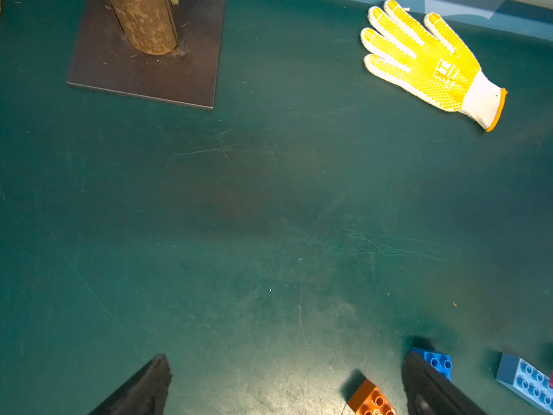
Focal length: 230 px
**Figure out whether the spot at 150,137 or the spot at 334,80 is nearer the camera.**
the spot at 150,137

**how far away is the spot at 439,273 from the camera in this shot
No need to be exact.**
27 cm

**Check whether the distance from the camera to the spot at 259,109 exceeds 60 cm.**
no

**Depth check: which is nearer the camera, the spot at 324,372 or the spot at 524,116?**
the spot at 324,372

